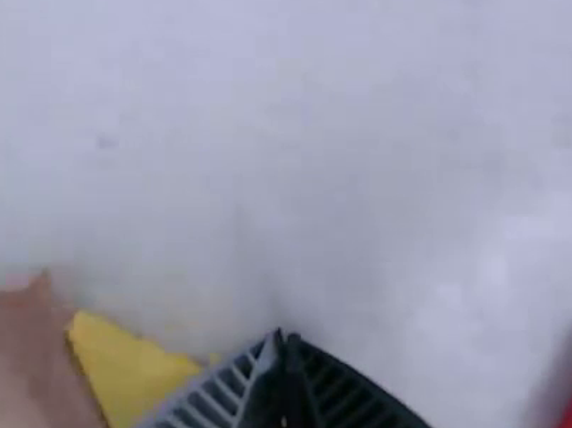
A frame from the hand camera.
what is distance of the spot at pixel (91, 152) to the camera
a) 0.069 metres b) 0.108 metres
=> b
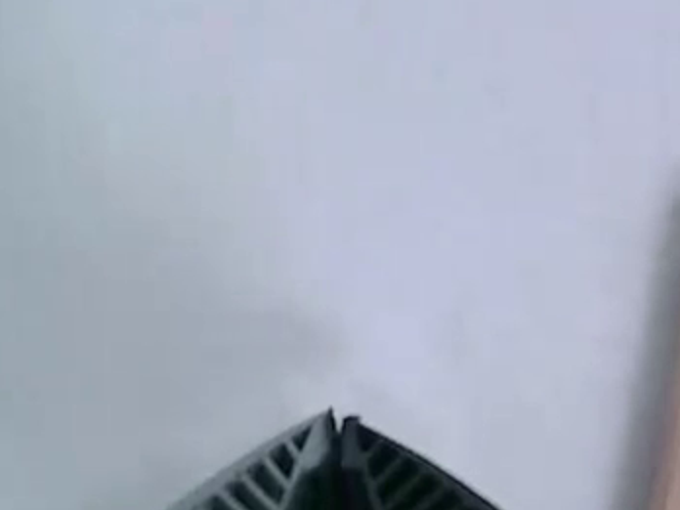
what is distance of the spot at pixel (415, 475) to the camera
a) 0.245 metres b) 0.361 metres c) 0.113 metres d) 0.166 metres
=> c
